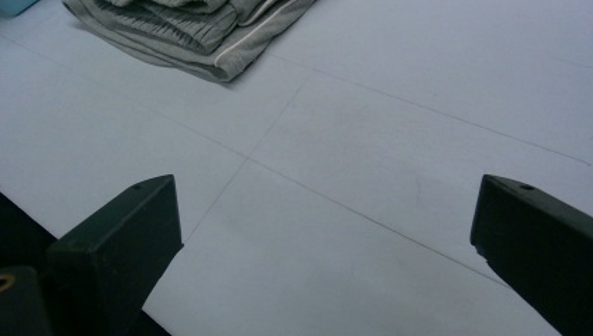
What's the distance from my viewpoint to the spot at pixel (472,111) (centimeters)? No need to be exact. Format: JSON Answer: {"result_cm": 21}
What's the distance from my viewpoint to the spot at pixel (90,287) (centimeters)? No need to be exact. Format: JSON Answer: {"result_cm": 6}
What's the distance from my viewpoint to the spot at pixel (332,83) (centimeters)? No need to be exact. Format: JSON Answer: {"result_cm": 24}
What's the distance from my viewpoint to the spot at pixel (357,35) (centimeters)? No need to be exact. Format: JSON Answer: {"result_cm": 26}
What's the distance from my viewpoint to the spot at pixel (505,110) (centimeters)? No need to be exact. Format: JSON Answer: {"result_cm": 21}
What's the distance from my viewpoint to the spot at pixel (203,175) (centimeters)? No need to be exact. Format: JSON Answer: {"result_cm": 21}
